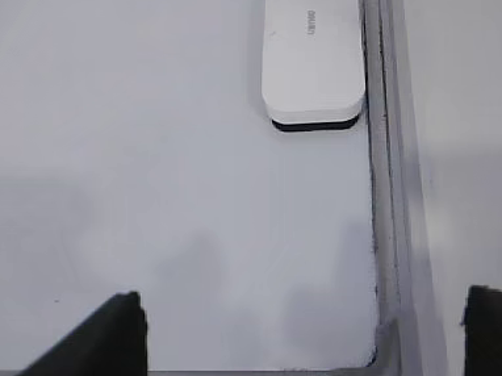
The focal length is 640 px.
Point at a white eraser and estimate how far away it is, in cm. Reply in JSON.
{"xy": [312, 74], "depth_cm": 39.2}
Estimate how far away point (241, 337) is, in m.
0.318
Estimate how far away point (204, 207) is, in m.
0.367
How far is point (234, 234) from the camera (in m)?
0.354
